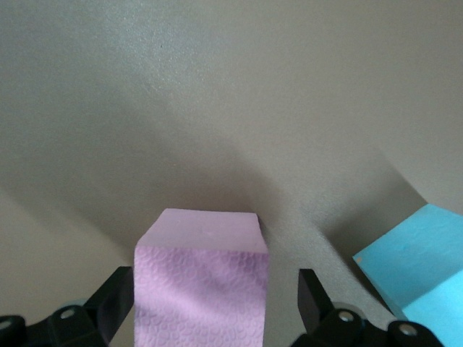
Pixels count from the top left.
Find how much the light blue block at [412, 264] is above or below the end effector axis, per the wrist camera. Up by 16mm.
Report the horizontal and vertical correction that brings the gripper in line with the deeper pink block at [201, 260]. Left by 3mm, then up by 30mm.
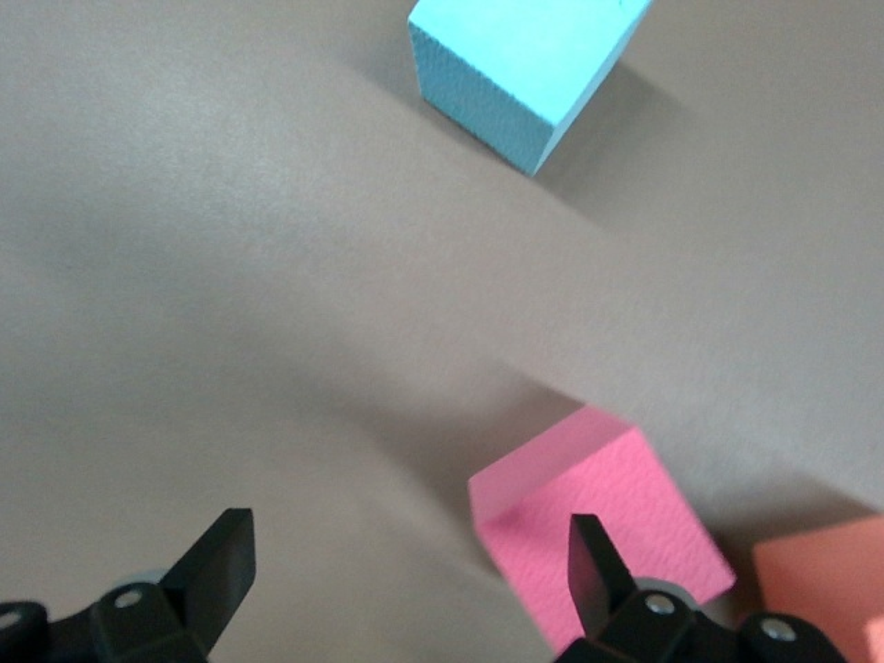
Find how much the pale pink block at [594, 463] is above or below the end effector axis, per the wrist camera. Up by 23mm.
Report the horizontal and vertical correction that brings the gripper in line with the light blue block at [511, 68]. Right by 31mm, then up by 146mm.
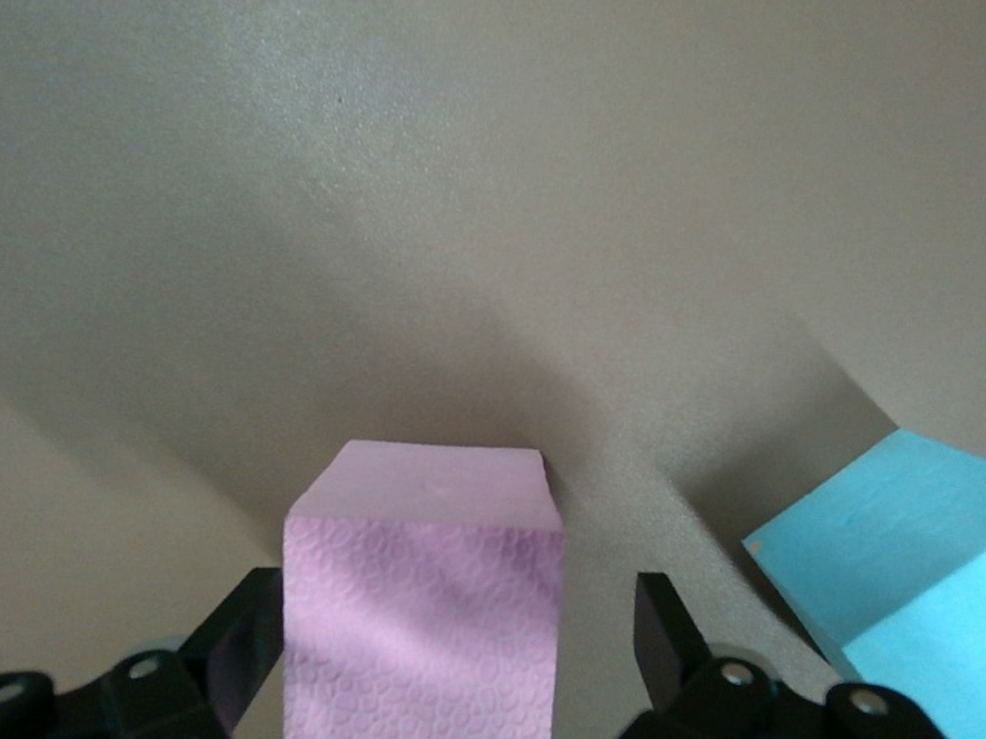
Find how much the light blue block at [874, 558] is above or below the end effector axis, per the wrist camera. Up by 17mm.
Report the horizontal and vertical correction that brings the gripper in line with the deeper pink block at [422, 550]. Left by 5mm, then up by 30mm.
